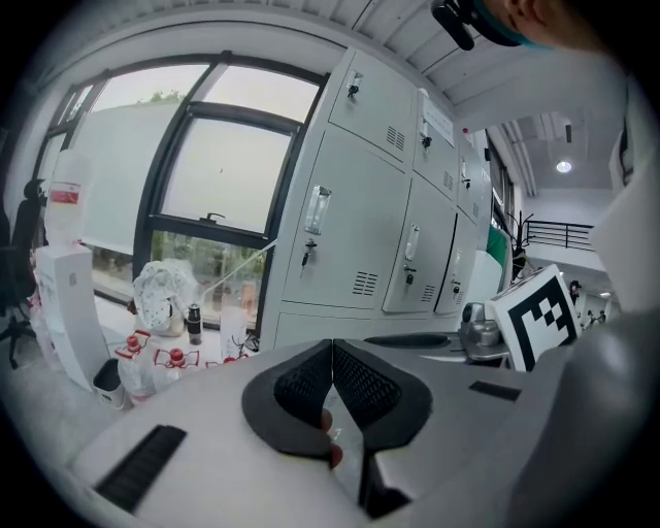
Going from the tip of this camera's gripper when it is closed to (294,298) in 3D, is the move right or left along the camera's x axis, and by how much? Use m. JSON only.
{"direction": "left", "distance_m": 0.092}

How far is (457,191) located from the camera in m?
0.516

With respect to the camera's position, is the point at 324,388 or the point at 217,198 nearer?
the point at 324,388

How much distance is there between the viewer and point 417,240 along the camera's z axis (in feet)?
1.451

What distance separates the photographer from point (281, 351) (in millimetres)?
85

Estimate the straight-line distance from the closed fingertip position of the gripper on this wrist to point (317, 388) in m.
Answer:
0.041

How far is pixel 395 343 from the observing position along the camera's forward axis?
0.161 meters

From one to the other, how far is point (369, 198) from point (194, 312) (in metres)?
1.005

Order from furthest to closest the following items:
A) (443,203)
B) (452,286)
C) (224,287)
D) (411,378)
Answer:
(224,287)
(452,286)
(443,203)
(411,378)

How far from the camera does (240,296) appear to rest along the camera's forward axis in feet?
3.439

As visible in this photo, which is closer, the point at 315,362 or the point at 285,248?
the point at 315,362

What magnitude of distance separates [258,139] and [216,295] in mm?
1131

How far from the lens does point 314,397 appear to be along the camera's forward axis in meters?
0.078

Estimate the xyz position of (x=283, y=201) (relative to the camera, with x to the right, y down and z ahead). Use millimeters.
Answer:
(-305, -392, 928)

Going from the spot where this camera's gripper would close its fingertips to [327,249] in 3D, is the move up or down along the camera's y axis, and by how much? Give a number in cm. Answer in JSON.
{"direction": "up", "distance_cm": 8.6}

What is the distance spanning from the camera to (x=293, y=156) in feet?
2.951

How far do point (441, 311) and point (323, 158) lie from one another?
705 millimetres

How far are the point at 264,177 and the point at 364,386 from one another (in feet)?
3.659

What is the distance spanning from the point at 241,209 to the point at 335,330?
0.915m

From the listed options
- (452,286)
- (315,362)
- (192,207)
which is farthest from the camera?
(192,207)

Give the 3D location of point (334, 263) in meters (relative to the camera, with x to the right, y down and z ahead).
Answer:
(0.009, 0.001, 0.369)

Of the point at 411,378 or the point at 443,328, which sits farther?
the point at 443,328

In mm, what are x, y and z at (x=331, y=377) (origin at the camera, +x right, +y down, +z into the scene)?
(0, 82, 97)

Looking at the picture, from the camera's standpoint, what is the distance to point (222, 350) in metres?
0.677

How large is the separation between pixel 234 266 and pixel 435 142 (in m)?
1.265

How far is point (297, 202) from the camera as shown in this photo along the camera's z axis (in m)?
0.318

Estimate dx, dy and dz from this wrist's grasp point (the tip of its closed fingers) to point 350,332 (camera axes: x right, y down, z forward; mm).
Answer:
(46, 144, 308)
